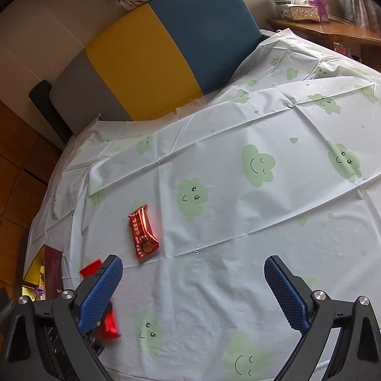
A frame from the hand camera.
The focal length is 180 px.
Estimate the real-world distance between the small red packet near (144, 232) and pixel (186, 163).
around 12.2 cm
What's the range from the camera to the small red packet near (144, 232)?
around 23.1 cm
distance from camera to pixel (186, 163)?
around 27.7 cm
hey which is further back, pixel (328, 201) or pixel (105, 73)
pixel (105, 73)
Estimate the distance between the camera and pixel (294, 163).
around 19.9 cm
Please tell me the depth of pixel (169, 191) as seen from the camera.
around 26.5 cm
